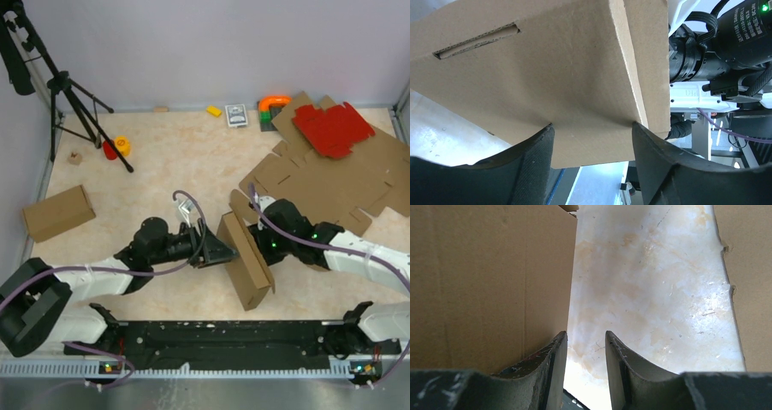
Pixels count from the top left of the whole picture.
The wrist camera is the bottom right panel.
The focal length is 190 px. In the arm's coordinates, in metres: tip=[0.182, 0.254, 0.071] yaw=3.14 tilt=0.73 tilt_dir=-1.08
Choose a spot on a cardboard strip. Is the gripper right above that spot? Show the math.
Cardboard strip: at (753, 269)
Spot straight below the gripper: (608, 315)
Gap right in the picture ≈ 0.118 m
Gap up in the picture ≈ 0.052 m
Picture right, in the arm's axes = (cos(yaw), sin(yaw)) = (cos(3.14), sin(3.14)) = (-1.000, 0.002)
Picture up, in the arm's axes = (-sin(yaw), cos(yaw)) = (-0.002, -1.000)
Move = gap right · picture right + gap up · picture up = 0.118 · (-1.000, 0.002) + 0.052 · (-0.002, -1.000) = (-0.118, -0.052) m
New position = tip + move = (0.182, 0.254) + (-0.118, -0.052) = (0.064, 0.202) m
Length of the move = √((-0.118)² + (-0.052)²) = 0.129 m
Lined up (within 0.02 m)? 0.129 ≥ 0.02, so no
